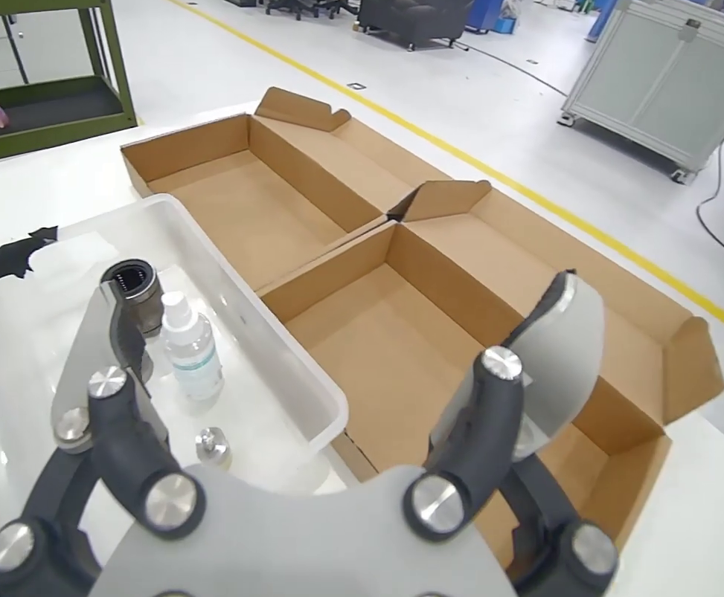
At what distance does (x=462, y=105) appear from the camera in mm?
2330

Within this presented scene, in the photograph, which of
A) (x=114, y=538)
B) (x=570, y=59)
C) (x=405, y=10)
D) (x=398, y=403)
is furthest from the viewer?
(x=570, y=59)

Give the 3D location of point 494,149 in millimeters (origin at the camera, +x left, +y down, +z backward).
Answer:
(-751, -841, -1985)

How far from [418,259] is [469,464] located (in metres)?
0.37

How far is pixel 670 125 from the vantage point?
198.3cm

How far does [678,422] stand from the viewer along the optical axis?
407 millimetres

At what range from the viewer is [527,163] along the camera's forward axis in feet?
6.42

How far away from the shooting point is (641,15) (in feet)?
5.90

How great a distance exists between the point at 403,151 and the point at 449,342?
0.40m

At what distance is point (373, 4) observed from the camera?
2.94 metres

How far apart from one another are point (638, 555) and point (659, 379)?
0.17 metres

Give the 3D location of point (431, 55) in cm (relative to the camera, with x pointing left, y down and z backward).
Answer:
(-62.9, -215.9, -296.3)

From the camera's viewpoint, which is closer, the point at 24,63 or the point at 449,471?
the point at 449,471

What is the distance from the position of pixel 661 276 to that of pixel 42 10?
7.238 feet

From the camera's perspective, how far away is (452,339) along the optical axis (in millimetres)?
423

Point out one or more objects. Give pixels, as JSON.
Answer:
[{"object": "bearing", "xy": [132, 284]}]

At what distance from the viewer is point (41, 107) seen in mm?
869
